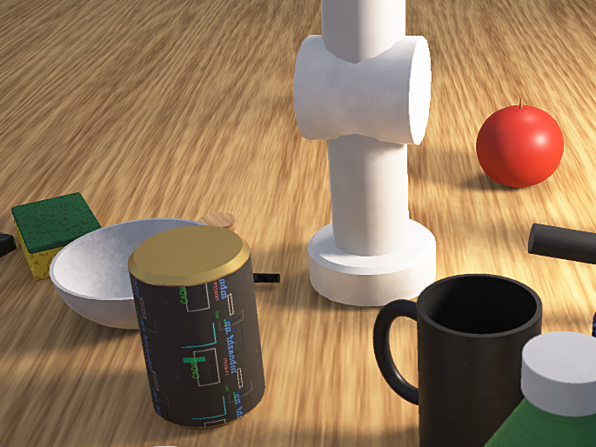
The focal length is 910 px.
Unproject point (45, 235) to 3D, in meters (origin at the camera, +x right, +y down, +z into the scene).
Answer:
(-0.212, 0.010, 0.767)

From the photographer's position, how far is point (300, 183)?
909 millimetres

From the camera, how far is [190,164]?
977 mm

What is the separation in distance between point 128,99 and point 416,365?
28.29 inches

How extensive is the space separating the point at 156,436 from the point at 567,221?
16.37 inches

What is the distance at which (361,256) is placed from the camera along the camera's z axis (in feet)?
2.242

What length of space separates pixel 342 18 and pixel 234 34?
0.901 meters

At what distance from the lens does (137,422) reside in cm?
57.9

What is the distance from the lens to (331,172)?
0.676 m

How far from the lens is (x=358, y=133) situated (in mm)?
640

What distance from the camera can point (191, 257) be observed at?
0.538 m

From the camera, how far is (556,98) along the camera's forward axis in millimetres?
1084

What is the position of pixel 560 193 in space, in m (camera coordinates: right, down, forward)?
(0.245, -0.028, 0.841)

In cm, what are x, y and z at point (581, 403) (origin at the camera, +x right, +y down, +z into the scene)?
(9.0, 5.7, 28.6)

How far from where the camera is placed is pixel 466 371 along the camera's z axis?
1.527 feet
